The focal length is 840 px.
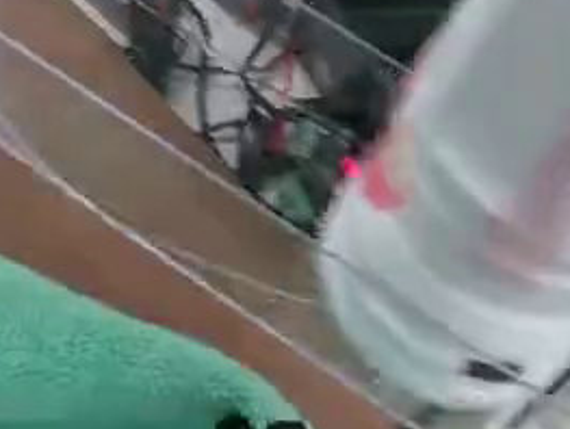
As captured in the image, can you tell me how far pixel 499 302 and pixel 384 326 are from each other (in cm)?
2.6

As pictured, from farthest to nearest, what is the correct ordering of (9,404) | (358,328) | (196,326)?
(196,326) > (358,328) > (9,404)

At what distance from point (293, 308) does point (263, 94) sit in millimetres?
348

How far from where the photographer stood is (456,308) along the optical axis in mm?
167

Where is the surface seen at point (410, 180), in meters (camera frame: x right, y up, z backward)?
(0.025, 0.007, -0.165)

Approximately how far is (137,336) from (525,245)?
2.92 inches

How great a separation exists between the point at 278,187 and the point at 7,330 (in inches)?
13.01

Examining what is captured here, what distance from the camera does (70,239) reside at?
16.69 inches

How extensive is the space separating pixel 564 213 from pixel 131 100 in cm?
39.1

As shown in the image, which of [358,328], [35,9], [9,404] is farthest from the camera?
[35,9]

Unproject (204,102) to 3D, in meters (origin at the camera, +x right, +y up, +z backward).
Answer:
(-0.049, 0.069, -0.516)

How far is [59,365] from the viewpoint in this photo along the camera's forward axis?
6.20 inches

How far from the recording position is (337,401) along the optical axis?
0.41 meters

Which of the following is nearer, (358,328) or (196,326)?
(358,328)

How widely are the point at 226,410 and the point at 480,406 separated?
59mm

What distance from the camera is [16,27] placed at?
51.2 centimetres

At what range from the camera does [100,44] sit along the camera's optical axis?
52.5 cm

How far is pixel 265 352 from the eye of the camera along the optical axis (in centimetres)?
41.6

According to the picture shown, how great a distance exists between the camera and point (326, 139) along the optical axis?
19.72 inches

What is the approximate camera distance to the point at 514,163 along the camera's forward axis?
14.4 cm

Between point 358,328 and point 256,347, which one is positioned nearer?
point 358,328

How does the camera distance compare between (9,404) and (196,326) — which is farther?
(196,326)

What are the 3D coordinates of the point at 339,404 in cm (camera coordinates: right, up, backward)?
(2.6, -9.1, -41.0)
